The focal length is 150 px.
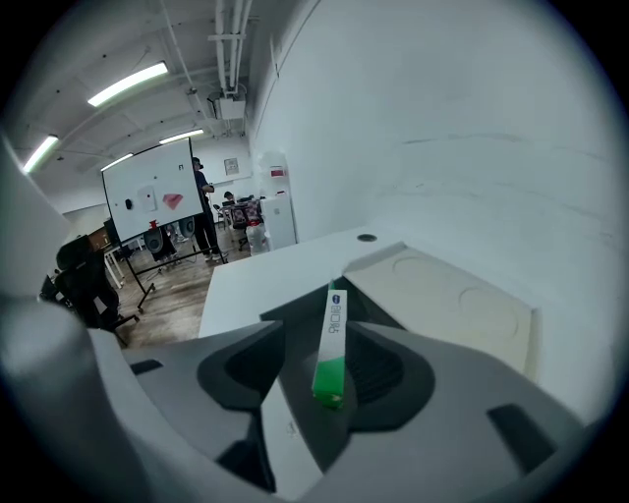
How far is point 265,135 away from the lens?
1742 mm

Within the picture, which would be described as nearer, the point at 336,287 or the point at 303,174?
the point at 336,287

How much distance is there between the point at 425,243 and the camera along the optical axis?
37.6cm

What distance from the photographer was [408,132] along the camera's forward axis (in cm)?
31.6

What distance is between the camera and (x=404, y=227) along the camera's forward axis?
43.5 centimetres

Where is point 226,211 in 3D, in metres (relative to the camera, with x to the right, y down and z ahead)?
(-1.726, -0.721, 2.609)

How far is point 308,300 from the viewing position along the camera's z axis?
175mm

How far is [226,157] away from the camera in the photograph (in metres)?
3.581

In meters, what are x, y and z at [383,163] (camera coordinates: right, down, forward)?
(0.231, -0.286, 0.433)

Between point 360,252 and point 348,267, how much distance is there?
0.659 ft

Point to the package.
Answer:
(333, 338)

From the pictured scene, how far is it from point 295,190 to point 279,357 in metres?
1.325

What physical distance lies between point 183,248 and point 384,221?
365.5 centimetres

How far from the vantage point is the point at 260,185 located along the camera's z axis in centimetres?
136.9

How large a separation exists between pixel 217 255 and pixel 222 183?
2.828 metres

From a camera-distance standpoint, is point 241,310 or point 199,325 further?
point 199,325

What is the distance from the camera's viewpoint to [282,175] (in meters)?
1.319

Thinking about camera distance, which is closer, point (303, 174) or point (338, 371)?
point (338, 371)
